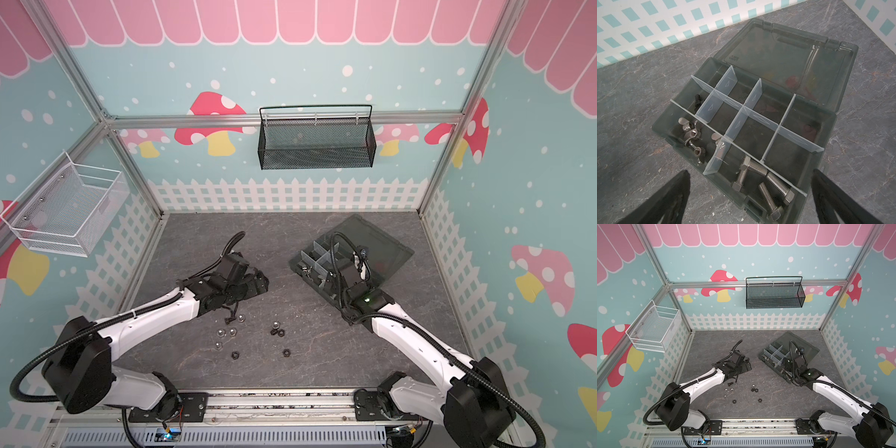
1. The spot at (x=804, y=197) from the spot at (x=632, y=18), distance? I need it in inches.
23.8 inches
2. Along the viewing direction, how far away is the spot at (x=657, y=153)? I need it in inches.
11.5 inches
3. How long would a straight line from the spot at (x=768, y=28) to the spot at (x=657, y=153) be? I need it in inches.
16.8 inches
